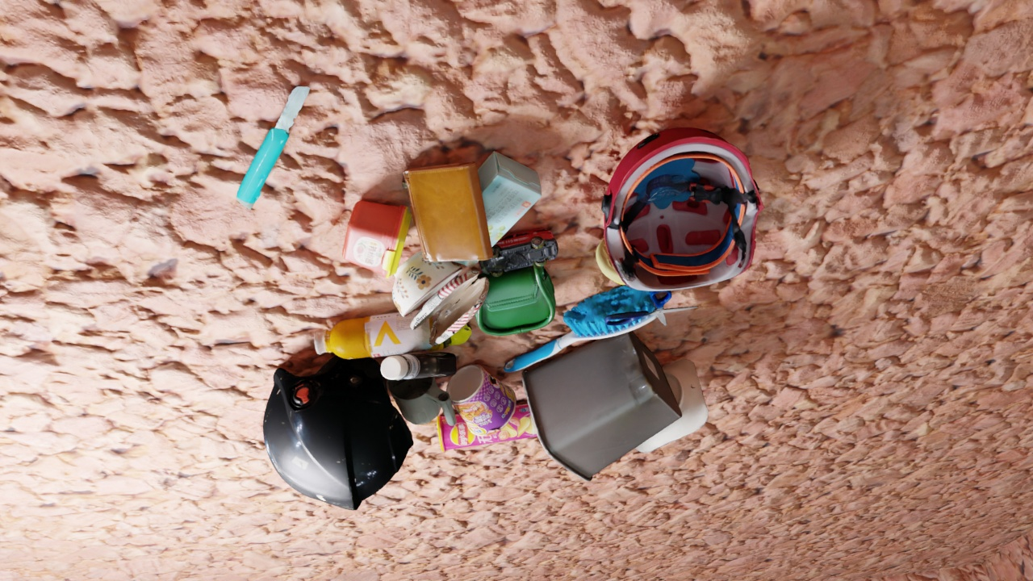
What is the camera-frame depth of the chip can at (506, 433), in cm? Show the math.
Edge pixels: (437, 433), (531, 418)
Physical span parallel to the image plane ≈ 19.0 cm
Span in pixels = √((531 − 437)² + (433 − 418)²) = 95 px
Focal length ≈ 740 px
Distance from the camera = focal length × physical span ÷ span in pixels = 740 × 19.0 ÷ 95 = 148.0 cm
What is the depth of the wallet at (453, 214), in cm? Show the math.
Edge pixels: (447, 165), (465, 264)
Physical span parallel to the image plane ≈ 13.3 cm
Span in pixels = √((465 − 447)² + (264 − 165)²) = 101 px
Distance from the camera = focal length × physical span ÷ span in pixels = 740 × 13.3 ÷ 101 = 97.4 cm
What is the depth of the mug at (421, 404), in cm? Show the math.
Edge pixels: (386, 382), (455, 423)
Physical span parallel to the image plane ≈ 14.4 cm
Span in pixels = √((455 − 386)² + (423 − 382)²) = 80 px
Distance from the camera = focal length × physical span ÷ span in pixels = 740 × 14.4 ÷ 80 = 133.2 cm
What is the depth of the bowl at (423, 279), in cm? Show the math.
Edge pixels: (401, 315), (459, 264)
Physical span parallel to the image plane ≈ 11.4 cm
Span in pixels = √((459 − 401)² + (315 − 264)²) = 77 px
Distance from the camera = focal length × physical span ÷ span in pixels = 740 × 11.4 ÷ 77 = 109.6 cm
